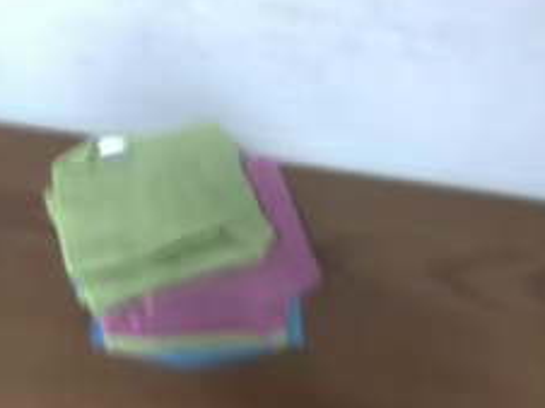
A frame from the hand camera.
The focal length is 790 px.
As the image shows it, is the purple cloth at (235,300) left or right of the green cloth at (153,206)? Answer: right
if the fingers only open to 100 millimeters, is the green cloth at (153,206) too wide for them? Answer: yes
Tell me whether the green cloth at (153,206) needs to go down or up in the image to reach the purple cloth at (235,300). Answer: down
